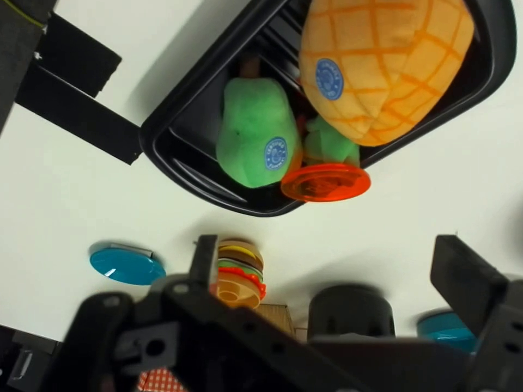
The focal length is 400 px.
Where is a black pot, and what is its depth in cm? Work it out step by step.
Location: (350, 311)
Edges: (308, 311), (391, 308)
Span in pixels = sqrt((391 - 308)^2 + (311 - 308)^2) = 83 px
Actual span ≈ 11.0 cm
Depth = focal length * actual span / span in pixels = 400 * 11.0 / 83 = 53.0 cm
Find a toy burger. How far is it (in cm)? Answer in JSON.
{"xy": [239, 273], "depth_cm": 45.7}
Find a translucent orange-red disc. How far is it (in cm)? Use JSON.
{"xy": [325, 183], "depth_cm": 30.1}
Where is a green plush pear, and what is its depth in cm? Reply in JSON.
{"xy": [257, 130], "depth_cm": 26.9}
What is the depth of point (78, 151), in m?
0.369
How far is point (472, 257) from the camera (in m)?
0.134
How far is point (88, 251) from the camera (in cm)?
52.1
